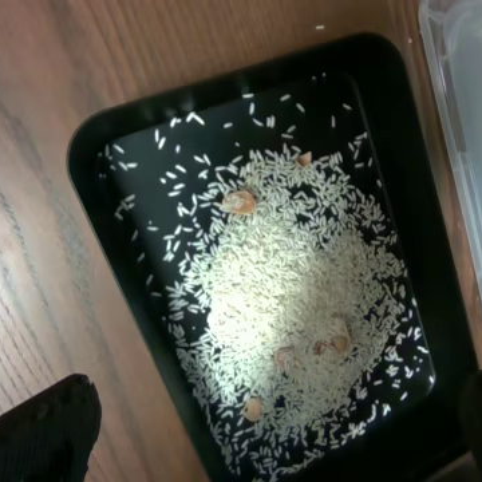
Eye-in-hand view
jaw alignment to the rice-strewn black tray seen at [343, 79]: Right: 1.7 inches, up: 1.7 inches.
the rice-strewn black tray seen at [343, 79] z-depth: 10.9 inches.
